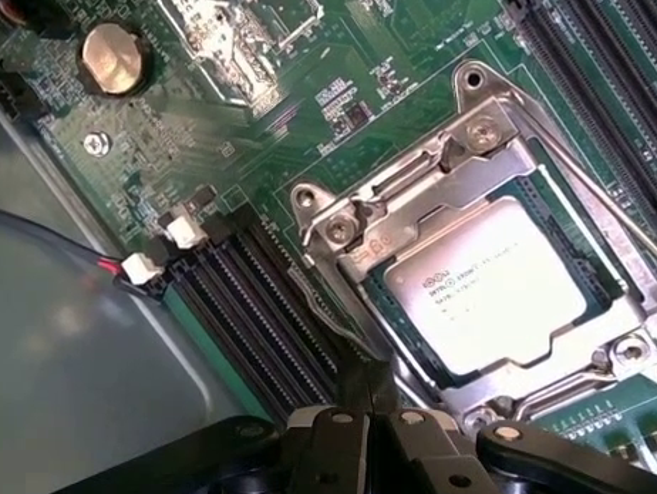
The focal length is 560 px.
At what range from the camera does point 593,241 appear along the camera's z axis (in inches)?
5.62

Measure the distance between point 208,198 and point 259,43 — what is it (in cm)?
4.9

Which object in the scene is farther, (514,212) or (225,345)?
(225,345)

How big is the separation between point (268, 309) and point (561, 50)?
0.359 ft

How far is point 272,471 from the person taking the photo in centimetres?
10.3

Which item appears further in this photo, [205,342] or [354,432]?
[205,342]

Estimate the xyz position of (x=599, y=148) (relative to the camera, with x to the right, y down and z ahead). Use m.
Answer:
(0.068, -0.025, 0.141)

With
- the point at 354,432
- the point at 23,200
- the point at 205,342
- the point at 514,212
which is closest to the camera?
the point at 354,432

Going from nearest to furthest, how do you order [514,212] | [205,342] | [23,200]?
[514,212], [23,200], [205,342]

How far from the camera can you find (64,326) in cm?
15.5

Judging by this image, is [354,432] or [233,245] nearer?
[354,432]

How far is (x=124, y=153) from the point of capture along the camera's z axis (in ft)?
0.576

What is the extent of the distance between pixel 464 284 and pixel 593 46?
0.067 meters

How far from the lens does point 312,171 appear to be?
0.535 ft

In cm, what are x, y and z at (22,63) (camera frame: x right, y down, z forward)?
(-9.9, -5.9, 17.5)

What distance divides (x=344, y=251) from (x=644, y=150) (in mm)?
82

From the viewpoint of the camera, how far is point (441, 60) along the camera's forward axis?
0.145 metres

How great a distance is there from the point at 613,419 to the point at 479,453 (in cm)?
8.1

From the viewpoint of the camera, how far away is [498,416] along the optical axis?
0.165 m

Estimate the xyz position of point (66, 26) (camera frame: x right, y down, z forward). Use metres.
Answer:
(-0.079, -0.066, 0.164)

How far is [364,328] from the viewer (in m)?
0.172

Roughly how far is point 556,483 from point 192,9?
0.480 ft

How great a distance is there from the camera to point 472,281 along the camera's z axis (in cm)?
15.3
